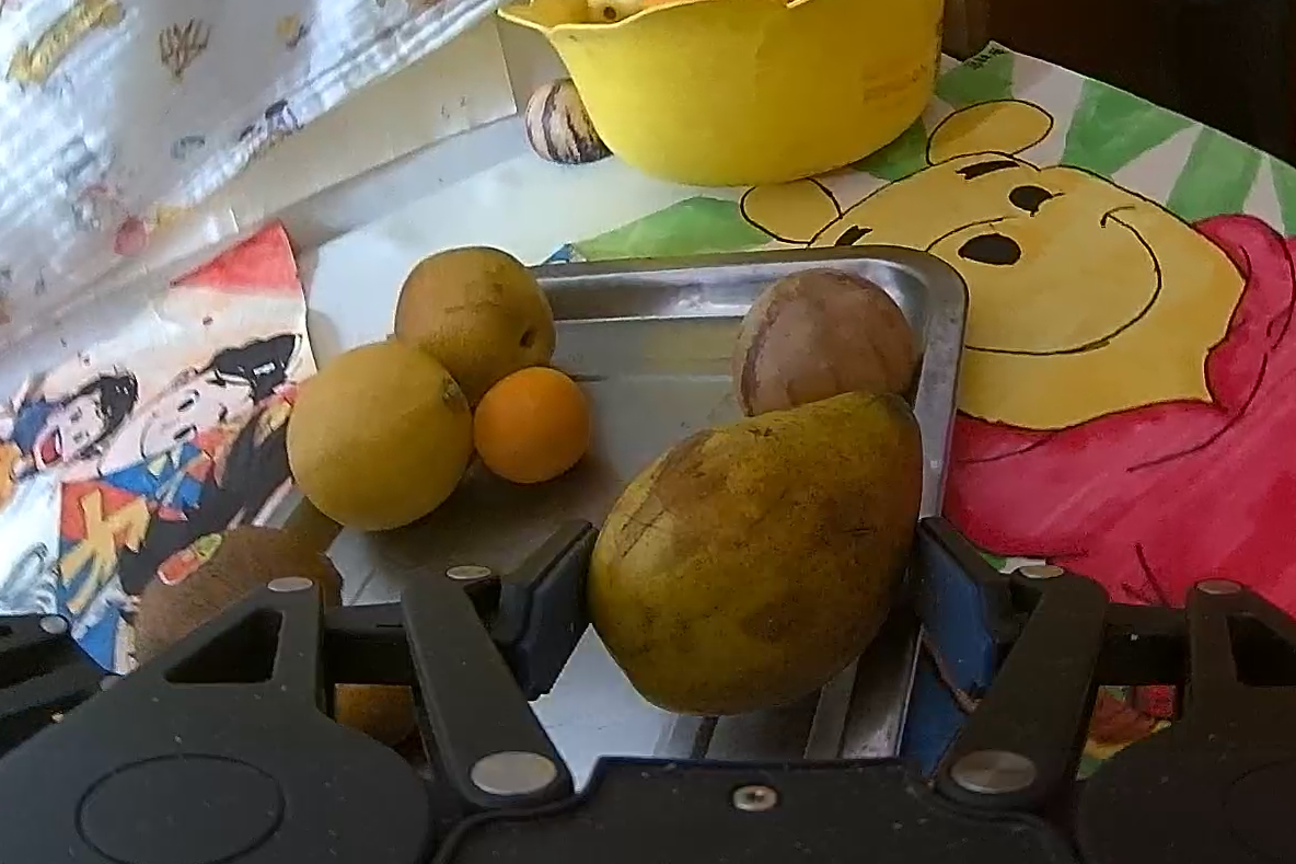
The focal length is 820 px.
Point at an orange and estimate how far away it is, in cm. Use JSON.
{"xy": [531, 424], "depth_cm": 22.2}
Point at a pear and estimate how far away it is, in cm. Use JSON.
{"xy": [759, 555], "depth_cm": 11.4}
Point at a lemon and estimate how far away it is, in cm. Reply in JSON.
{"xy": [381, 435], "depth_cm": 20.6}
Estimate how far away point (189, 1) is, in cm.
31.2
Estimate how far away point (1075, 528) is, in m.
0.18
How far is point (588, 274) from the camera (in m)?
0.30
